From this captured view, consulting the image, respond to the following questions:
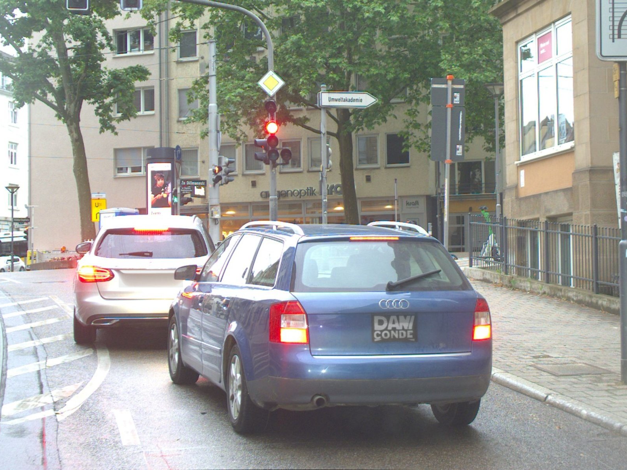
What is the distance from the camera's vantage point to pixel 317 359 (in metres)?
8.48

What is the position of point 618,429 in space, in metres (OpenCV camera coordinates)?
(2.14, 1.36, 9.47)

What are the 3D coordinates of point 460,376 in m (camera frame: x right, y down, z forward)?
(0.93, 0.90, 8.58)

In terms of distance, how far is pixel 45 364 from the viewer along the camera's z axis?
1317 centimetres

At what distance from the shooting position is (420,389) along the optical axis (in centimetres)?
853

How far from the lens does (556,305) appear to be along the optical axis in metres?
19.5

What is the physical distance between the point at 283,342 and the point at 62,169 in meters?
61.8

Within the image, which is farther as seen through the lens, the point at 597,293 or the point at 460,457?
the point at 597,293

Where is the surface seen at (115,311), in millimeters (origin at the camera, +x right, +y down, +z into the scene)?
(-2137, 820, 14447)

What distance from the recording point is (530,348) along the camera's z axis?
568 inches

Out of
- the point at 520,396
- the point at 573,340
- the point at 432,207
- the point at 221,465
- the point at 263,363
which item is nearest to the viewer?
the point at 221,465

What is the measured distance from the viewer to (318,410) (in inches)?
341

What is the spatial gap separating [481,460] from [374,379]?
0.83m

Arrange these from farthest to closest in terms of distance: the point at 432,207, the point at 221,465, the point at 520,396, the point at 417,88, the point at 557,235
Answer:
the point at 432,207
the point at 417,88
the point at 557,235
the point at 520,396
the point at 221,465

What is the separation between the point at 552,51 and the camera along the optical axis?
23.2 metres

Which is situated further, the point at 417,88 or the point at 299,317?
the point at 417,88

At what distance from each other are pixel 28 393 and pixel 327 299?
12.1ft

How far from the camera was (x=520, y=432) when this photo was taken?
9.50 meters

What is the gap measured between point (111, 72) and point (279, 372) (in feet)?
157

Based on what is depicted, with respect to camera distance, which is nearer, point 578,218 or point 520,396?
point 520,396

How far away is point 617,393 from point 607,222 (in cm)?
1011

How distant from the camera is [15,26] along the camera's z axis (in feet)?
171

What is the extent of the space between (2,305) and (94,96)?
3617cm
